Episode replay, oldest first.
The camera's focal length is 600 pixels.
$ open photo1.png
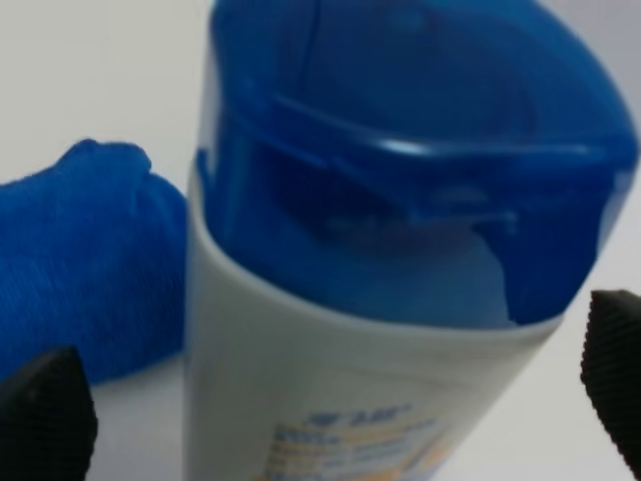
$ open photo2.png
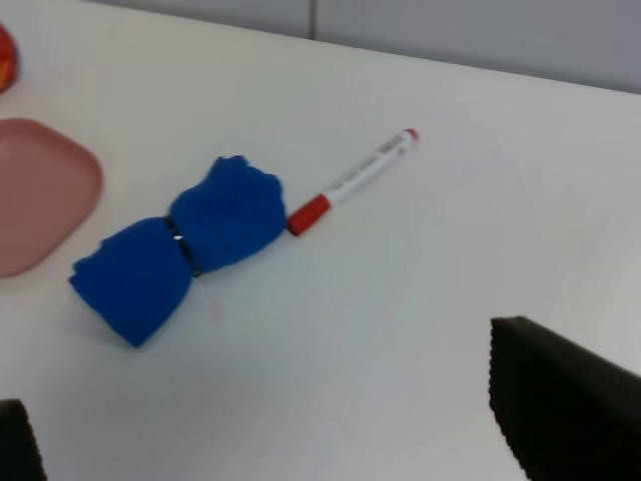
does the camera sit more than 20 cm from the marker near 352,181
yes

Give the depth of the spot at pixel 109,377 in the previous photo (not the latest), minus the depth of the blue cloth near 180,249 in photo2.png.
-20.8 cm

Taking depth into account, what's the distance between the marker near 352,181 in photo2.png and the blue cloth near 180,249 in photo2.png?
14.5 cm

